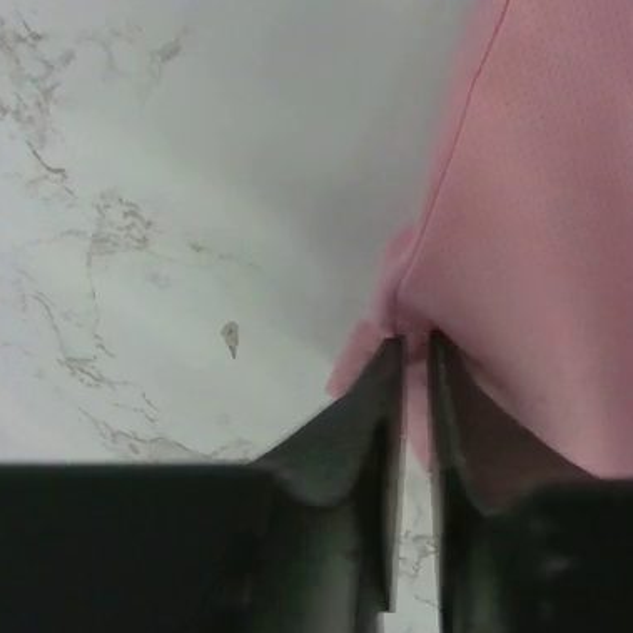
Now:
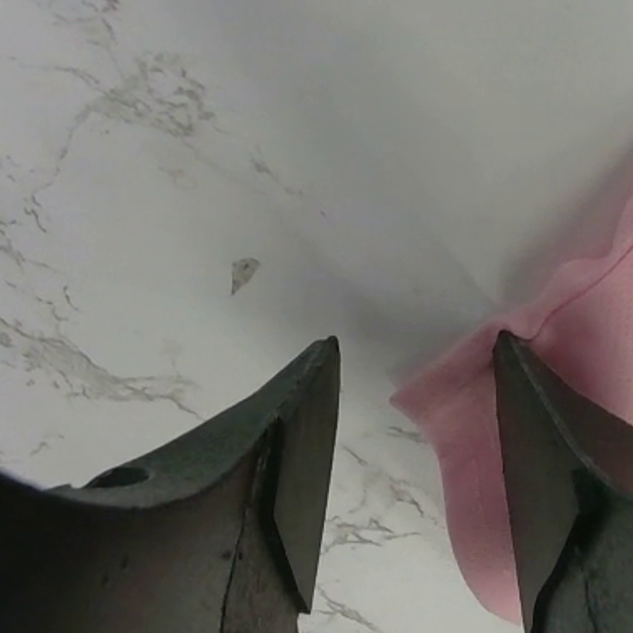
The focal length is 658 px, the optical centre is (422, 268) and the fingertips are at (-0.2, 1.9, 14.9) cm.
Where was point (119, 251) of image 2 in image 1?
[156, 353]
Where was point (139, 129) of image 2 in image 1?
[120, 255]
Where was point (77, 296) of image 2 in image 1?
[153, 398]
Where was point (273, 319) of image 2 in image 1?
[268, 367]
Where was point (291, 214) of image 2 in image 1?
[234, 275]
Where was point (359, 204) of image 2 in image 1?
[270, 245]
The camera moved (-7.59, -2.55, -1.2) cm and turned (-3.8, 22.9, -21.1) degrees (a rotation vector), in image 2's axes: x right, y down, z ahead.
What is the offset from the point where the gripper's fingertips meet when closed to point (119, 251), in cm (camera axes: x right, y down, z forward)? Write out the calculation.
Same point in image 1: (156, 353)
Lens distortion: small
Corrected for the turn = (156, 353) rotated by (3.8, -22.9, 21.1) degrees = (-237, 138)
Parallax in x = -237 - 119 = -356 px
Pixels from centre = -237 - 422 = -659 px
Depth = (focal length * move right - pixels from centre * move ahead) / parallax = (658 * (-7.59) - (-659) * (-1.2)) / (-356) = (-4994.22 - 790.8) / (-356) = -5785.02 / (-356) = 16.3 cm
Right of the camera = (x - centre x) * depth / focal length = (119 - 422) * 16.3 / 658 = -7.5 cm
Down from the camera = (y - centre y) * depth / focal length = (251 - 268) * 16.3 / 658 = -0.4 cm
From the fingertips = (right, down, depth) - fingertips = (-7.5, -0.4, 16.3) - (-0.2, 1.9, 14.9) = (-7.3, -2.3, 1.4) cm
Between the fingers? no
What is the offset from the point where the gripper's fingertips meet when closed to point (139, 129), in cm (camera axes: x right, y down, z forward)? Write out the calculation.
Same point in image 1: (120, 255)
Lens distortion: small
Corrected for the turn = (120, 255) rotated by (3.8, -22.9, 21.1) degrees = (-248, -6)
Parallax in x = -248 - 139 = -387 px
Pixels from centre = -248 - 422 = -670 px
Depth = (focal length * move right - pixels from centre * move ahead) / parallax = (658 * (-7.59) - (-670) * (-1.2)) / (-387) = (-4994.22 - 804) / (-387) = -5798.22 / (-387) = 15.0 cm
Right of the camera = (x - centre x) * depth / focal length = (139 - 422) * 15.0 / 658 = -6.5 cm
Down from the camera = (y - centre y) * depth / focal length = (129 - 268) * 15.0 / 658 = -3.2 cm
From the fingertips = (right, down, depth) - fingertips = (-6.5, -3.2, 15.0) - (-0.2, 1.9, 14.9) = (-6.3, -5.1, 0.1) cm
Between the fingers? no
